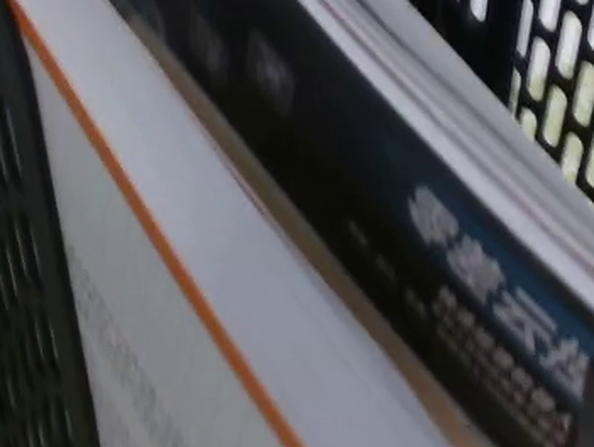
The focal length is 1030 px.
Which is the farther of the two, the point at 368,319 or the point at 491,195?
the point at 368,319

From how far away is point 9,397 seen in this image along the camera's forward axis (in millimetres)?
373

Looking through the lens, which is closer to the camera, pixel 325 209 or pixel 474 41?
pixel 325 209

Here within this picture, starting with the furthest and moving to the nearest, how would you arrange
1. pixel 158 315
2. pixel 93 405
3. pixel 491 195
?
pixel 93 405 → pixel 158 315 → pixel 491 195

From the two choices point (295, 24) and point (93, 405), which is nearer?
point (295, 24)

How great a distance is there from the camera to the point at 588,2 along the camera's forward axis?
385mm

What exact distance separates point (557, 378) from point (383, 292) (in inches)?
1.79

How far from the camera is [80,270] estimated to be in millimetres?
254

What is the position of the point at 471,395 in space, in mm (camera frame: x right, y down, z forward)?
(35, 34, 210)

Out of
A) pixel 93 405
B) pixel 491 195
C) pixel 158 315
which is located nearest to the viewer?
pixel 491 195

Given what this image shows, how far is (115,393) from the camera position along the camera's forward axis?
0.901 feet

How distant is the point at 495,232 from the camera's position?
18.4cm

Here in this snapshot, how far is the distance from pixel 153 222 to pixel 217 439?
55mm

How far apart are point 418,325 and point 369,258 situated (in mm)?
17

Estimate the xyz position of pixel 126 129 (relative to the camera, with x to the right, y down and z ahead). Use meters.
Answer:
(-0.034, -0.019, 0.202)

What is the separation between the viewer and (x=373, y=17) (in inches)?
8.29

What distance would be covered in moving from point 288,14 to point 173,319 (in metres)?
0.067

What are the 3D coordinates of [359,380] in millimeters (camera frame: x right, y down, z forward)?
(11, 28, 186)

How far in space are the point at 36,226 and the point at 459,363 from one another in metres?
0.116

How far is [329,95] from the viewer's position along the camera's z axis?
207 millimetres

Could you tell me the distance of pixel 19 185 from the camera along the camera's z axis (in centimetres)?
26.1

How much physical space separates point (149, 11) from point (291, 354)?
0.358ft

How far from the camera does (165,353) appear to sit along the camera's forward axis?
22.8 cm
